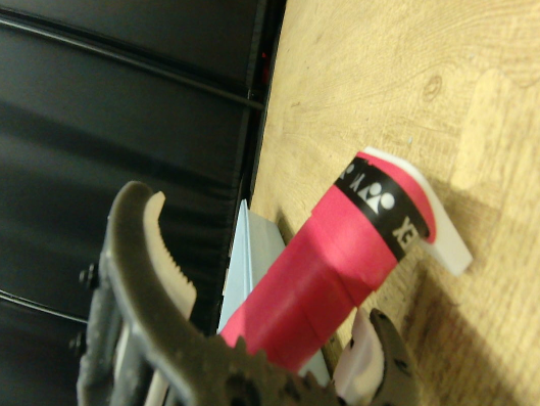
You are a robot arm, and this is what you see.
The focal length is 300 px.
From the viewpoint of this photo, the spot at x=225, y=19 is 62 centimetres away.
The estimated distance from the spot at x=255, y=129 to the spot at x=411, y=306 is 59 centimetres.
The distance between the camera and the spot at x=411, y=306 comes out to 11 centimetres.
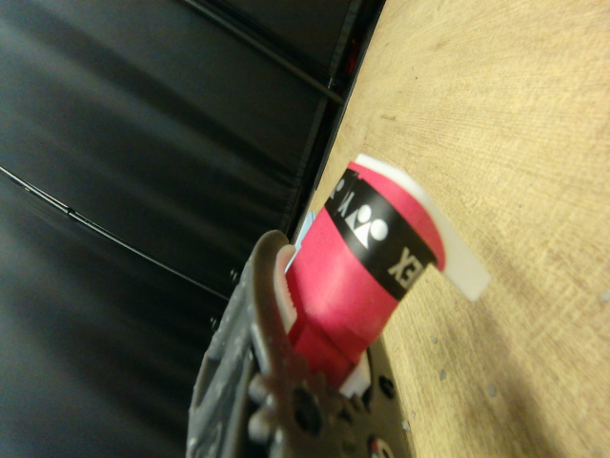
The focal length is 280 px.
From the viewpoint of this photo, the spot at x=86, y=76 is 55 centimetres away.
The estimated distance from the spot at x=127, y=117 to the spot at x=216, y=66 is 21 centimetres.
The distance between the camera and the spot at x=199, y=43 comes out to 55 centimetres.
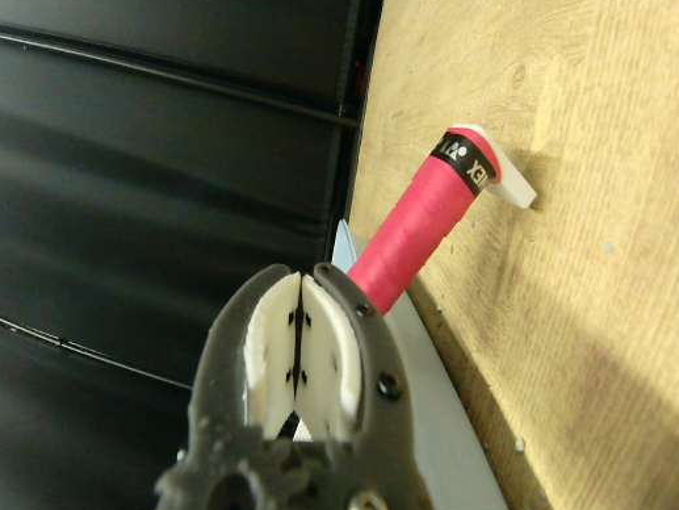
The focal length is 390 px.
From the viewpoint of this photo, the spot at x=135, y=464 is 70 centimetres away.
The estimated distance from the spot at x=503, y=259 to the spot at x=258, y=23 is 69 centimetres.
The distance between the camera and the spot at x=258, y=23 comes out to 67 centimetres.
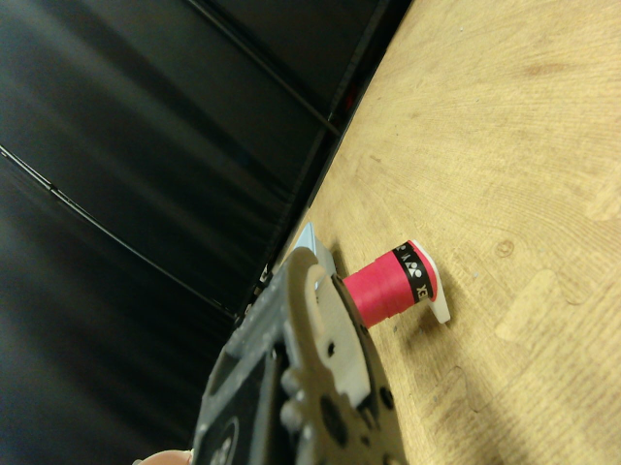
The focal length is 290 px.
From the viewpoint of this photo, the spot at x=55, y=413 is 70 centimetres away.
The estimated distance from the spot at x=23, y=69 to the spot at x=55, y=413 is 81 centimetres.
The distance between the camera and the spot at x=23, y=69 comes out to 58 centimetres.
